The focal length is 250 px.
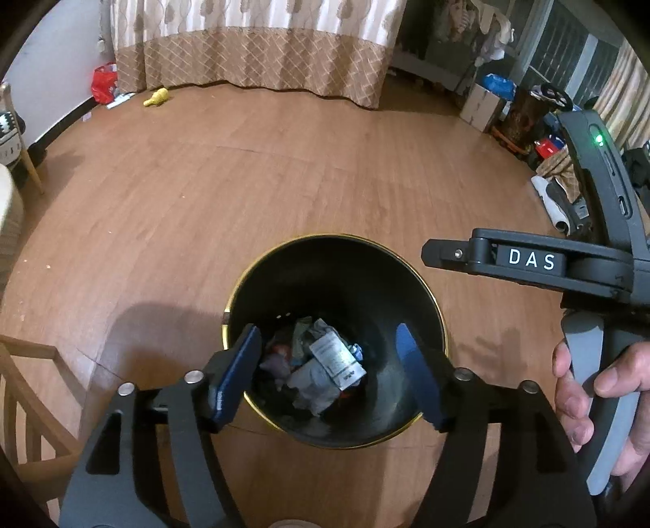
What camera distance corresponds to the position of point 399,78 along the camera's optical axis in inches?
82.70

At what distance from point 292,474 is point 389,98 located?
2021 millimetres

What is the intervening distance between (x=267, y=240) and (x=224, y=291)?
0.172 metres

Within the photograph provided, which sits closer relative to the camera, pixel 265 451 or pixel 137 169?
pixel 265 451

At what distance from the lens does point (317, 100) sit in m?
1.196

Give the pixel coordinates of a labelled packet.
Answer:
(331, 364)

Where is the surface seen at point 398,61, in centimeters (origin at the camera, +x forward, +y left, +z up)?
(196.0, -78.6, 217.4)

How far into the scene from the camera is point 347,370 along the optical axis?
0.409 meters

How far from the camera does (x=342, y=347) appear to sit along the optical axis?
1.403 ft

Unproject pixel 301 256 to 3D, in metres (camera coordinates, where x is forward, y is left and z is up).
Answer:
(0.317, 0.031, 0.008)

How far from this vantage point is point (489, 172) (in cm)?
117.7

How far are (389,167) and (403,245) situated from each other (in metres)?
0.389

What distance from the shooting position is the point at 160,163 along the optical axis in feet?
2.308

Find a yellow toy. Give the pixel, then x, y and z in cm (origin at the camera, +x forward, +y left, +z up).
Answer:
(157, 96), at (96.3, 99.1, 97.6)

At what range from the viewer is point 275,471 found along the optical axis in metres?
0.329

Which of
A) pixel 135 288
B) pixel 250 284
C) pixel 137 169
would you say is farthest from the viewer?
pixel 137 169

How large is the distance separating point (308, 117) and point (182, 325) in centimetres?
103.6

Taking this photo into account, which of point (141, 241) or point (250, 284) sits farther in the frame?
point (141, 241)

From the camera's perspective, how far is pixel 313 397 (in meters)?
0.391
